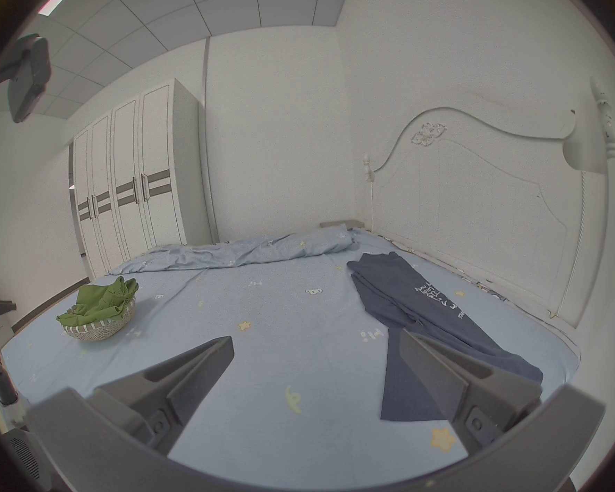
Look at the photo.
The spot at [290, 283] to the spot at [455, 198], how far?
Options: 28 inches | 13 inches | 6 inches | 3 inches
28 inches

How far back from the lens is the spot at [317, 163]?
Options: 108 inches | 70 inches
70 inches

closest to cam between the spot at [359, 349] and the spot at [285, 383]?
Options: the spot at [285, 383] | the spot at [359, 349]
the spot at [285, 383]

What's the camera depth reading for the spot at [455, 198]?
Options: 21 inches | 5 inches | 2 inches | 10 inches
21 inches

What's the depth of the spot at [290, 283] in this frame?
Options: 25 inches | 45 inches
25 inches

